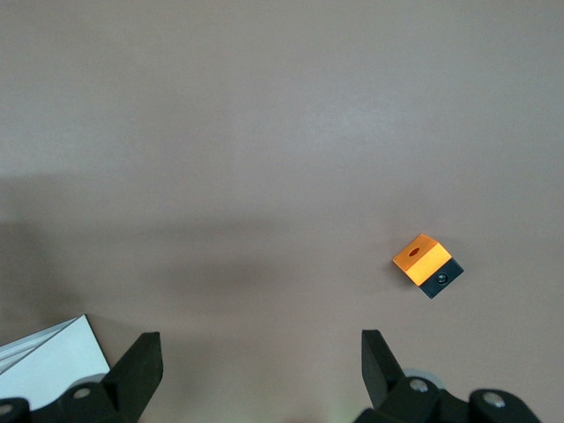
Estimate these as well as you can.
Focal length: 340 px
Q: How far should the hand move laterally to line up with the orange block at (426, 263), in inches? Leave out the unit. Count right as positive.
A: +9.5
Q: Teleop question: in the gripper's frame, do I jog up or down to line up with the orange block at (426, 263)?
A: down
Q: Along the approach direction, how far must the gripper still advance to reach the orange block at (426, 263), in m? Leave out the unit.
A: 0.371
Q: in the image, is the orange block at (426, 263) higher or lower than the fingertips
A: higher
